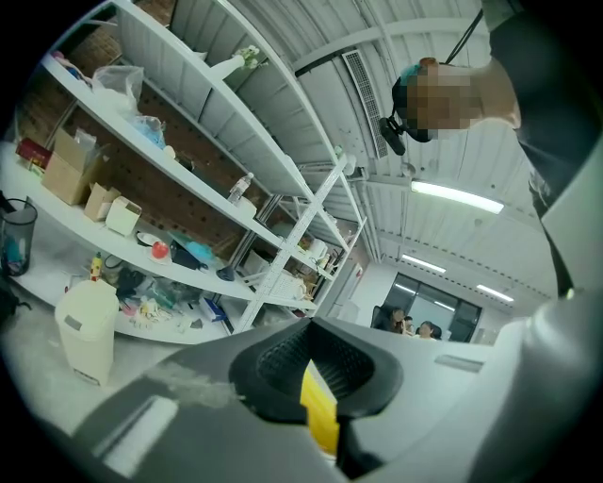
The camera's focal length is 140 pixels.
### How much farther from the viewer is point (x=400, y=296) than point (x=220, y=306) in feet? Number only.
10.2

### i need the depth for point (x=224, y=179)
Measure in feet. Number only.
3.6

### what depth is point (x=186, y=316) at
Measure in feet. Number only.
2.5

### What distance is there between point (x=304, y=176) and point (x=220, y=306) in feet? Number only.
5.6

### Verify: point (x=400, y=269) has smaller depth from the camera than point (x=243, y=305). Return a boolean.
False

